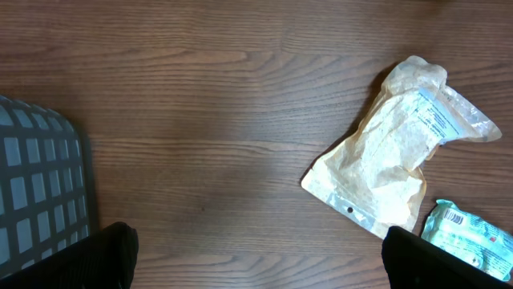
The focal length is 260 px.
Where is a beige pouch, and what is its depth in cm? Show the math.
Position in the image: (365, 177)
Endpoints: (341, 213), (457, 92)
Apparent size = sqrt((457 - 341)^2 + (213 - 92)^2) = 168 px
Actual size: about 21.0 cm
Distance = focal length * actual size / apparent size = 260 * 21.0 / 168 = 32.5 cm
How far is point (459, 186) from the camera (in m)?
0.371
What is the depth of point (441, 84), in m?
0.313
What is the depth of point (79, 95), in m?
0.356
